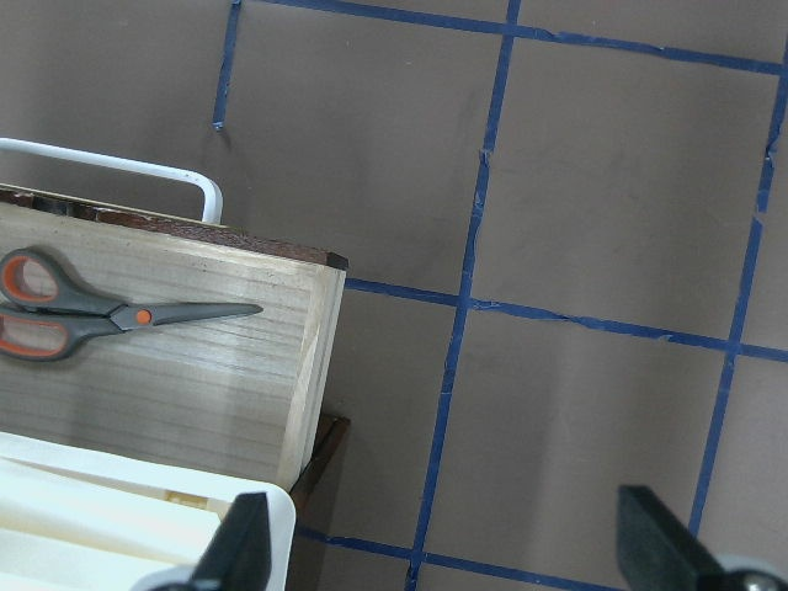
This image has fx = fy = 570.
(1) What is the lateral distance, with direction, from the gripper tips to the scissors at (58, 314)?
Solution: 25.4 cm left.
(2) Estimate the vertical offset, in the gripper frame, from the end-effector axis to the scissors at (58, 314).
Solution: 2.2 cm up.
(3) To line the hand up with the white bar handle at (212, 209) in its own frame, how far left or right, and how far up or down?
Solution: 13.1 cm left and 9.4 cm up.
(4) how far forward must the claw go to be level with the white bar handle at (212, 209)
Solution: Roughly 21.5 cm.
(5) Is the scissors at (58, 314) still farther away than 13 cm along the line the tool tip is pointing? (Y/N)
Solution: Y.
